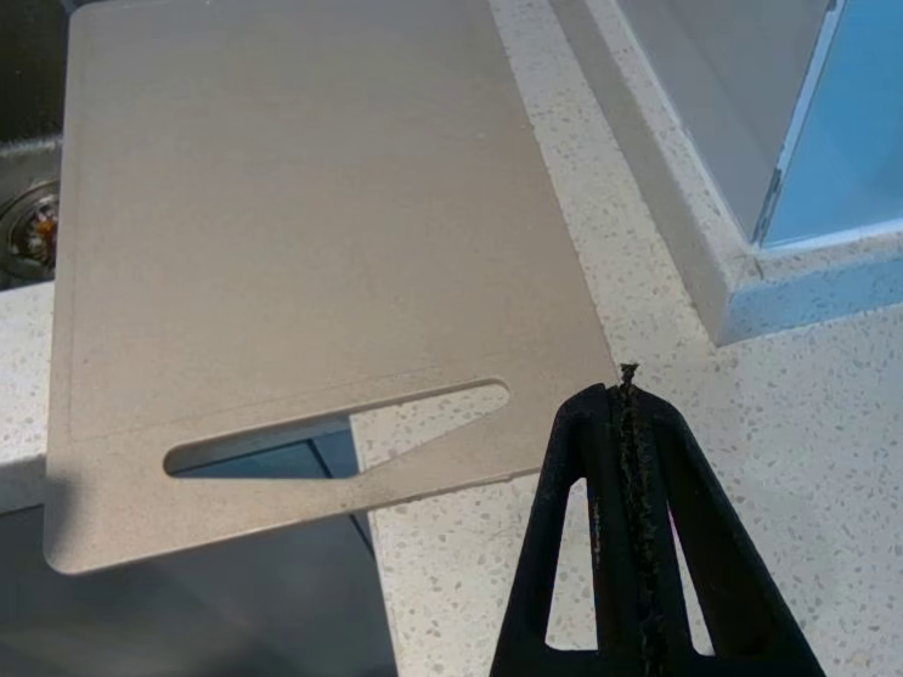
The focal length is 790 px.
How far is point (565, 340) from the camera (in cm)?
36.8
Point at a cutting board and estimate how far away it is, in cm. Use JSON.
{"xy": [321, 271], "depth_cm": 38.9}
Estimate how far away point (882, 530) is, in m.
0.33
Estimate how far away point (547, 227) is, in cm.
39.9
